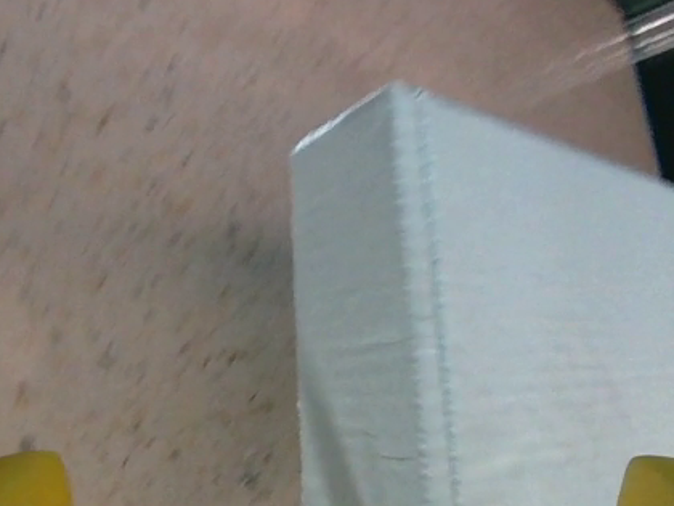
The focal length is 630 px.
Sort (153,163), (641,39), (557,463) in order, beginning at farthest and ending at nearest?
(641,39)
(153,163)
(557,463)

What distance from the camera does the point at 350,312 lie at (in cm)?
13.1

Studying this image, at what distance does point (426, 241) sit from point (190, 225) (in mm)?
83

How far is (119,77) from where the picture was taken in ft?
0.569

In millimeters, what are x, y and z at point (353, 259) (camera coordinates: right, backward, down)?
(4, -132, 1)

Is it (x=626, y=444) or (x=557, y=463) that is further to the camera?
(x=626, y=444)

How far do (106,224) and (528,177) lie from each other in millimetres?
106

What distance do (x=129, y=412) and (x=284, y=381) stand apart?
5.5 centimetres

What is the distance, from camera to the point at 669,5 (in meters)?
0.738

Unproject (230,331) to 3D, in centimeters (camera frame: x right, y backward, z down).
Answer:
(-3.1, -18.3, 2.3)

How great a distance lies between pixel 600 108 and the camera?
1.868 feet

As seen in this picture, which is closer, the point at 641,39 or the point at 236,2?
the point at 236,2

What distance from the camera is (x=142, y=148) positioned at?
174 mm

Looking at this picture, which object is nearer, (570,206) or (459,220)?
(459,220)

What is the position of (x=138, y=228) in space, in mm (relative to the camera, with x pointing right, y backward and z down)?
(-53, -167, -6)

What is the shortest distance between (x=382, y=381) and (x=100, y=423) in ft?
0.233

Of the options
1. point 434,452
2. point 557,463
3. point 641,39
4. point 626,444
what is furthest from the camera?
point 641,39

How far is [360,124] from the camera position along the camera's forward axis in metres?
0.133

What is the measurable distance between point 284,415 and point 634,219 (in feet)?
0.392

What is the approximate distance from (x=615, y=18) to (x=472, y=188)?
70.1 cm

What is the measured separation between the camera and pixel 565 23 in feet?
1.788

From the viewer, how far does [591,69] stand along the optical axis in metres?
0.576

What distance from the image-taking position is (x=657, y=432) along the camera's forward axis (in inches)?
6.55
